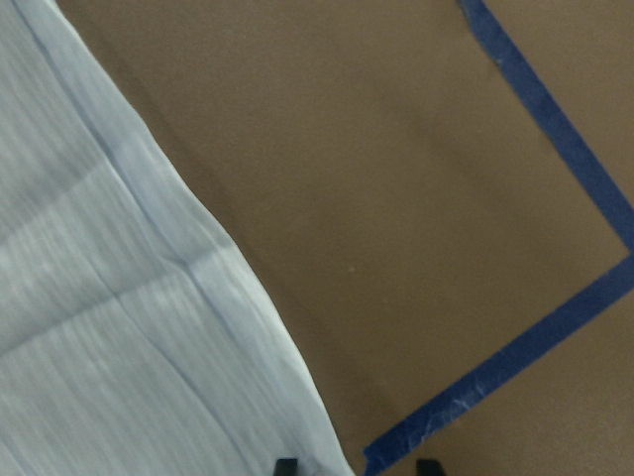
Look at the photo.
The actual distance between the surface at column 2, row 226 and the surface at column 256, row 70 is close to 4.0 in.
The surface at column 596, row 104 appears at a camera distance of 6.3 in.
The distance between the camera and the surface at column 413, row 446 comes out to 6.1 in.
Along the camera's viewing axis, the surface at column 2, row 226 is 6.2 in out.
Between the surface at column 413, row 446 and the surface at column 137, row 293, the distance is 4.2 in.
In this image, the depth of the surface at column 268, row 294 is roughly 6.2 in.
